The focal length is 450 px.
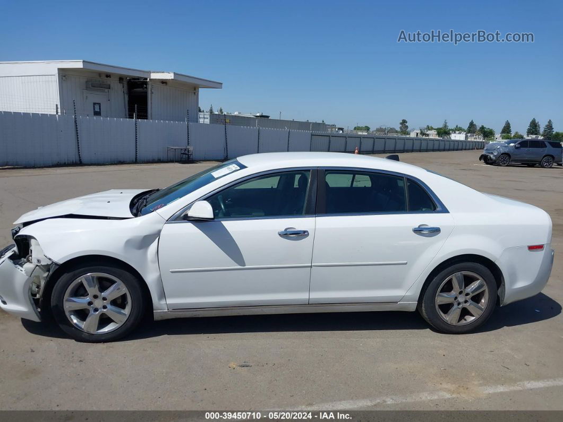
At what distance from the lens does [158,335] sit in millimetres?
3922

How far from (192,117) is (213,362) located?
2572 cm

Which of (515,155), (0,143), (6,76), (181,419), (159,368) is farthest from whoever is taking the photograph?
(515,155)

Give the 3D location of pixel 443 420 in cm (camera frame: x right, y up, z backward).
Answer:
(105, -136, -290)

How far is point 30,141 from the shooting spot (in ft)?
53.5

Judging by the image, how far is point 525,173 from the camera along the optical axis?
2364cm

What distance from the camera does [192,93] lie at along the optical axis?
27406mm

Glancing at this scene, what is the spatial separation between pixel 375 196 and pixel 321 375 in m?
1.60

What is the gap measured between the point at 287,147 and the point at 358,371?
2787 centimetres

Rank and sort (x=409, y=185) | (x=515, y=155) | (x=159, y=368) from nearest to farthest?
(x=159, y=368)
(x=409, y=185)
(x=515, y=155)

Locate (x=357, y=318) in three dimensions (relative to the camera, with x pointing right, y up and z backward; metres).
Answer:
(0.76, -1.07, -4.44)

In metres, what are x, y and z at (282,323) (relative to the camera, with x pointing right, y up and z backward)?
(0.01, -1.07, -4.26)

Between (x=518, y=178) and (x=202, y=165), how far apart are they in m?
14.5

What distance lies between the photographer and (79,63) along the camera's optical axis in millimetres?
20125

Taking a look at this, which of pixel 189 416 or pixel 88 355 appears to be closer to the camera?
pixel 189 416

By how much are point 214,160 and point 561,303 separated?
21.2 m

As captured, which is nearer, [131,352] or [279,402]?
[279,402]

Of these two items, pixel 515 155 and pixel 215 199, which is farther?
pixel 515 155

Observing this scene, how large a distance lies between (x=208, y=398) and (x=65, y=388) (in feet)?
3.35

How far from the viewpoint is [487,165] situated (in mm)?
29577

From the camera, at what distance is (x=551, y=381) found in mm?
3383

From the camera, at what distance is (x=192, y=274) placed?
366 centimetres

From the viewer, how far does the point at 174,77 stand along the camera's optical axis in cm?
2366
